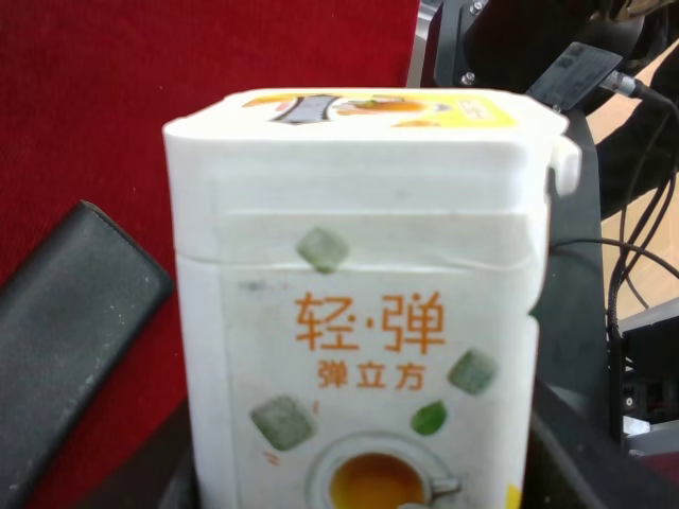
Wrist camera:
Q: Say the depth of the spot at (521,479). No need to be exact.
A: 8 cm
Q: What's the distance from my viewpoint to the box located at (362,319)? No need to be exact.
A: 7 cm
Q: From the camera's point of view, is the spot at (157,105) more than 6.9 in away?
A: yes
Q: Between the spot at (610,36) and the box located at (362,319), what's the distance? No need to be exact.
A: 38 cm
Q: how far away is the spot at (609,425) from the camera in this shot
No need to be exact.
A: 48 cm
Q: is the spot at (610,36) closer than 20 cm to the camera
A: no
